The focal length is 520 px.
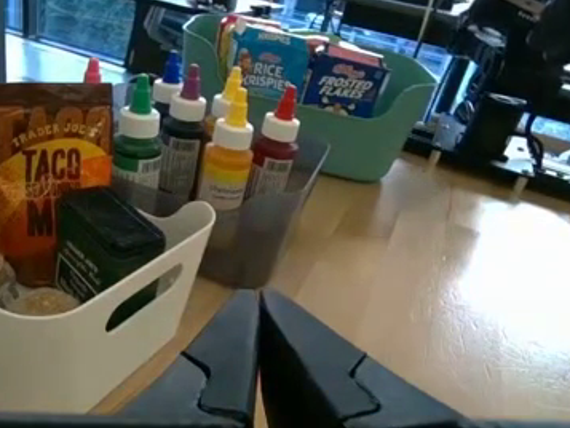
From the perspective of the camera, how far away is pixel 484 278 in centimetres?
46.9

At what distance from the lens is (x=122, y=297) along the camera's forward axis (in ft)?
0.716

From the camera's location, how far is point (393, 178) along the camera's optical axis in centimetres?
63.8

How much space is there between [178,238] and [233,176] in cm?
8.5

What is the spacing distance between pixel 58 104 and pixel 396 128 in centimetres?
38.0

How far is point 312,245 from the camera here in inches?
17.50

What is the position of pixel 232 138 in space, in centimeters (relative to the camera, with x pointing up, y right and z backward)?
(5.2, -3.7, -35.8)

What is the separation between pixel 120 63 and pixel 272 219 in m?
3.885

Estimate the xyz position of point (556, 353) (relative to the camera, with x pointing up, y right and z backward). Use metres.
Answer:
(-0.099, 0.190, -0.396)

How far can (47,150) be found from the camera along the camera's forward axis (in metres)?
0.278

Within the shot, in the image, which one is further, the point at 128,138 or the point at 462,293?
the point at 462,293

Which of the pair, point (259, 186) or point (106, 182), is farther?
point (259, 186)

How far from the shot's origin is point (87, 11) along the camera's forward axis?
12.210 ft

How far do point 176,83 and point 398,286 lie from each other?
239 millimetres

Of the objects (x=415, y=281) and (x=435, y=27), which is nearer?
(x=415, y=281)

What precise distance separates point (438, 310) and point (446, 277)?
0.056 metres

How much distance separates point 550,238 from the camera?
58.5cm

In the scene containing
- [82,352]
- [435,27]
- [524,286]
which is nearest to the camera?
[82,352]

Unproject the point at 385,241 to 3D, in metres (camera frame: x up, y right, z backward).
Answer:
(-0.025, 0.088, -0.485)

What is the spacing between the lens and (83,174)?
299 millimetres

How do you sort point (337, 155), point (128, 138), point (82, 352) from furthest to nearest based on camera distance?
point (337, 155) → point (128, 138) → point (82, 352)

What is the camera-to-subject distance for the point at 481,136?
70.8 cm

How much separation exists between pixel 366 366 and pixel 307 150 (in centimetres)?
36.1
